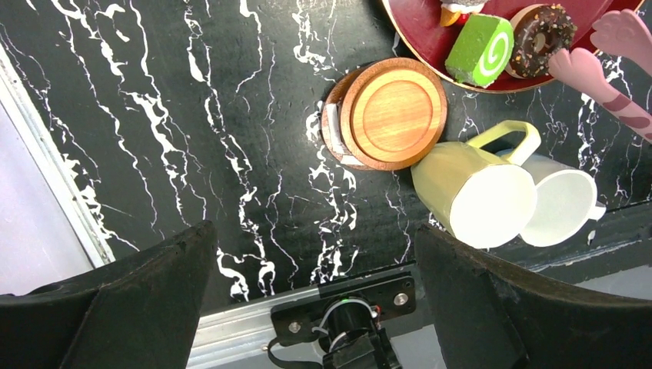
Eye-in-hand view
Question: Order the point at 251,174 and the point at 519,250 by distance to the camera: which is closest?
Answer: the point at 251,174

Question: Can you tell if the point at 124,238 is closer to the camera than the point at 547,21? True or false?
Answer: false

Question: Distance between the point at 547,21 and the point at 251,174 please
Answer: 32.7 centimeters

